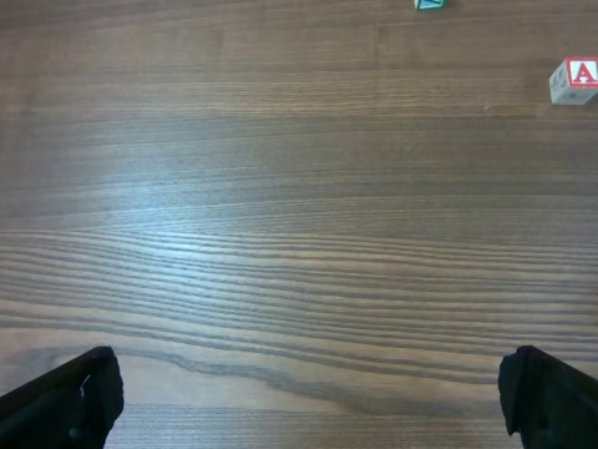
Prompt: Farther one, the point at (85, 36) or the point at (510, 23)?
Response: The point at (85, 36).

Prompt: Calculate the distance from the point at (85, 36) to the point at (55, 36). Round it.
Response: 4 centimeters.

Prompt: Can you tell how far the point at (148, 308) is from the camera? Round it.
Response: 38 centimeters.

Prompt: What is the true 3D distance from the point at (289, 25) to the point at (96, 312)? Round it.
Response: 34 centimeters.

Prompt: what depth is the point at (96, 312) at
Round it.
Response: 38 centimeters.

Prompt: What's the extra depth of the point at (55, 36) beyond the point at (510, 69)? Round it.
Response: 8 centimeters.

